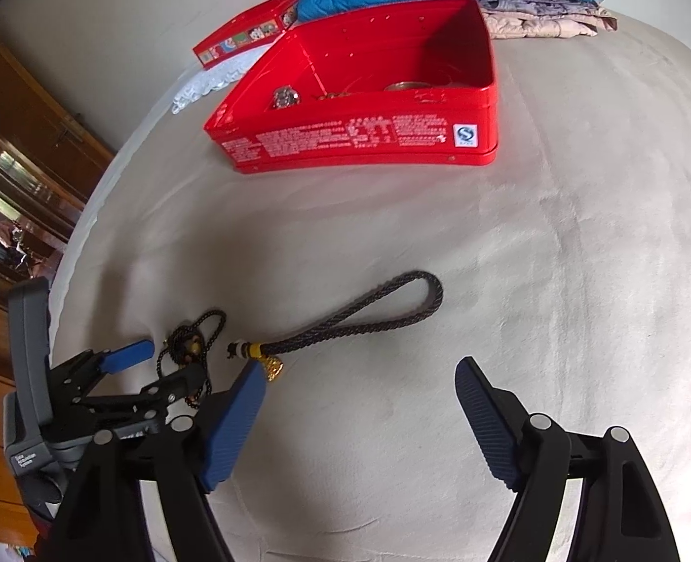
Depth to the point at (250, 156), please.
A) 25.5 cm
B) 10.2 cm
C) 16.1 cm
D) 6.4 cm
A
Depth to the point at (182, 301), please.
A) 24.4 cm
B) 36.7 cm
A
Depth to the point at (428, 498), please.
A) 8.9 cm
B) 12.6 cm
B
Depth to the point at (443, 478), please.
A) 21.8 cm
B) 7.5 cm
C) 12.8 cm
C
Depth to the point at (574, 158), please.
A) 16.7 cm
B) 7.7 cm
A
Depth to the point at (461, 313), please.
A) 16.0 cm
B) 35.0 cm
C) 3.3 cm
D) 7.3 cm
A
